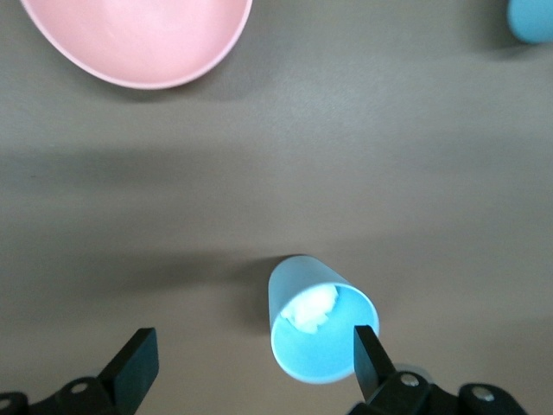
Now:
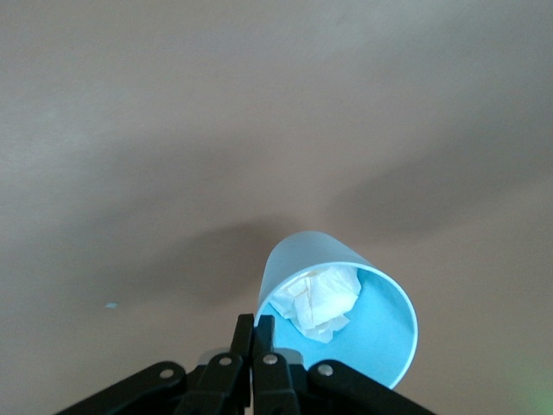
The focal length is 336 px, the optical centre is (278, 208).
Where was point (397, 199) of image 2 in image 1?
[68, 353]
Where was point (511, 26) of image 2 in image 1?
[191, 229]
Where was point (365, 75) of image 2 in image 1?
[44, 233]
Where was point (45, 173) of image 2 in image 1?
out of view
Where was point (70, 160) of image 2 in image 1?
out of view
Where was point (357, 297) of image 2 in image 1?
moved
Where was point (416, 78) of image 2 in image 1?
[97, 248]
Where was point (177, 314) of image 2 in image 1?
out of view
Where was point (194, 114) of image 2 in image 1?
out of view
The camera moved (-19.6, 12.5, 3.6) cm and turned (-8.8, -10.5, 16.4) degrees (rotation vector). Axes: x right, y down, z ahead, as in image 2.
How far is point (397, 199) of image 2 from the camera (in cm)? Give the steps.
Same point in image 1: (68, 353)
Lens distortion: small
Without the rotation = (68, 353) rotated by (8.8, 10.5, -16.4) degrees = (189, 325)
Parallax in x = 189 - 397 = -208 px
Pixels from centre = 189 - 278 = -89 px
Depth = (focal length * move right - pixels from centre * move ahead) / parallax = (336 * (-19.6) - (-89) * 3.6) / (-208) = (-6585.6 - (-320.4)) / (-208) = -6265.2 / (-208) = 30.1 cm
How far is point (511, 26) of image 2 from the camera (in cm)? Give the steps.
Same point in image 1: (191, 229)
Lens distortion: small
Without the rotation = (191, 229) rotated by (8.8, 10.5, -16.4) degrees = (256, 192)
Parallax in x = 256 - 511 = -255 px
Pixels from centre = 256 - 278 = -22 px
Depth = (focal length * move right - pixels from centre * move ahead) / parallax = (336 * (-19.6) - (-22) * 3.6) / (-255) = (-6585.6 - (-79.2)) / (-255) = -6506.4 / (-255) = 25.5 cm
